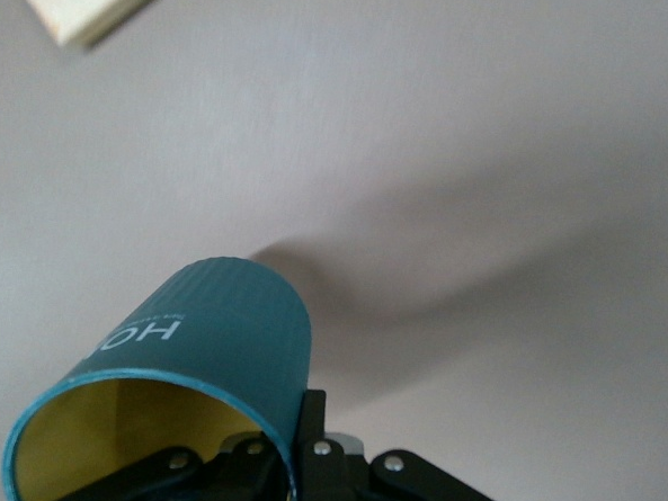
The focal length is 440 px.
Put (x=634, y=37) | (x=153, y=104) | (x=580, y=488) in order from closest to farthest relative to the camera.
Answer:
(x=634, y=37), (x=153, y=104), (x=580, y=488)

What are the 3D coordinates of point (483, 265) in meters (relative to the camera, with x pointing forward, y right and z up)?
(0.237, 0.081, -0.008)

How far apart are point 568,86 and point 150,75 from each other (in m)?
0.215

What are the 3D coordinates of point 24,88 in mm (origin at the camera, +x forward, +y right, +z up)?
(245, -176, 92)

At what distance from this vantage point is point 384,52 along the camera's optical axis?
218mm

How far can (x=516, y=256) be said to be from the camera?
23.4cm

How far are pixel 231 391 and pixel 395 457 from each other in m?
0.045

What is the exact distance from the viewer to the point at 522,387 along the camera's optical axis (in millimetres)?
251

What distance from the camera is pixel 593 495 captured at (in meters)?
0.261

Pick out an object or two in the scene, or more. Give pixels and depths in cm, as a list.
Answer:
- cup (210, 358): 11.1 cm

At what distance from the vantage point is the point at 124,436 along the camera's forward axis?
0.521 ft

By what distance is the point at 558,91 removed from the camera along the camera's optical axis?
0.213m

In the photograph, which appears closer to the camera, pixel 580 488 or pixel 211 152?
pixel 211 152

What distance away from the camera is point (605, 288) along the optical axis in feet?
0.761

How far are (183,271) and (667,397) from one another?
0.266m

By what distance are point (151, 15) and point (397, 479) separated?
245 millimetres

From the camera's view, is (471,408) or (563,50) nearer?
(563,50)

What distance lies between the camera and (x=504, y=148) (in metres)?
0.222
